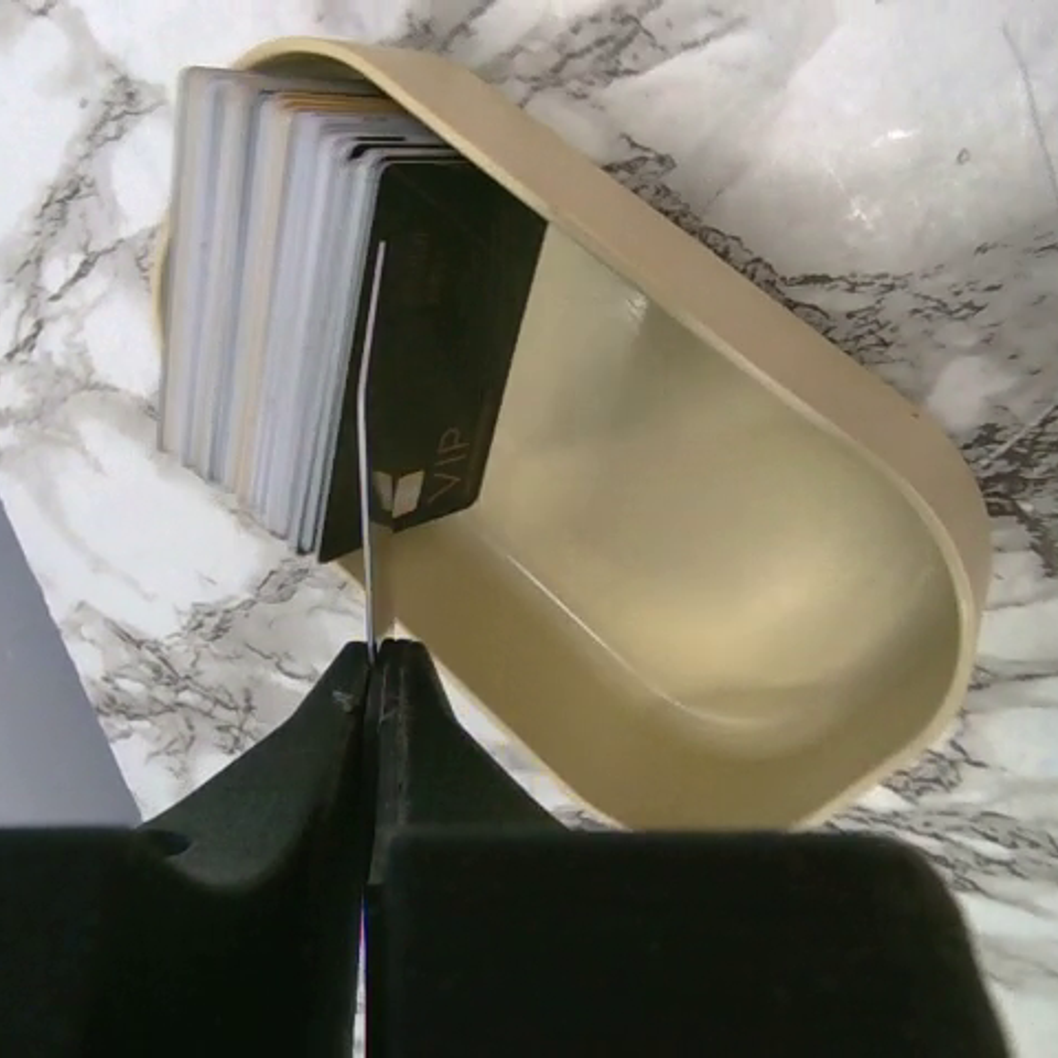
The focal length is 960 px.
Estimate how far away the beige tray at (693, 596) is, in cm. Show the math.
Physical span ≈ 10.4 cm
Edge pixels: (410, 632), (702, 248)
Span in the image = √((702 - 410)² + (632 - 248)²) = 482 px
Depth = focal length × physical span / span in the image = 960 × 10.4 / 482 = 20.7 cm
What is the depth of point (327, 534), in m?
0.20
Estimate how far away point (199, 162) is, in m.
0.18
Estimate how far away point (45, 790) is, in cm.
42.9
